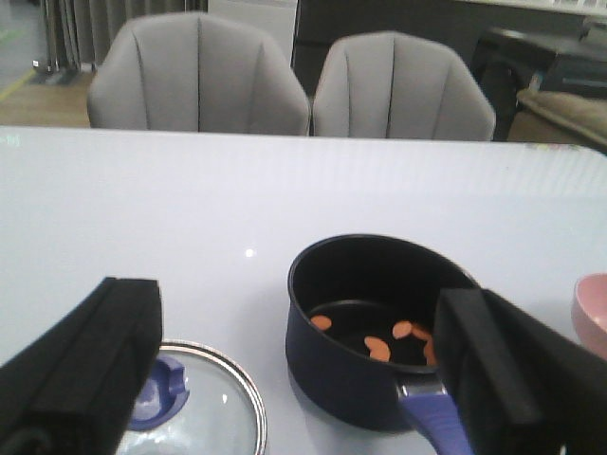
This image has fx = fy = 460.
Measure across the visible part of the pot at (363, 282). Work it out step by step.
True size ≈ 16.9 cm
Opposite edges: (377, 430), (385, 237)
Apparent size = sqrt((385 - 377)^2 + (430 - 237)^2) = 193 px
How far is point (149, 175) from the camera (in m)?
0.700
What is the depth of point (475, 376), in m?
0.087
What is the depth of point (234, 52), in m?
1.093
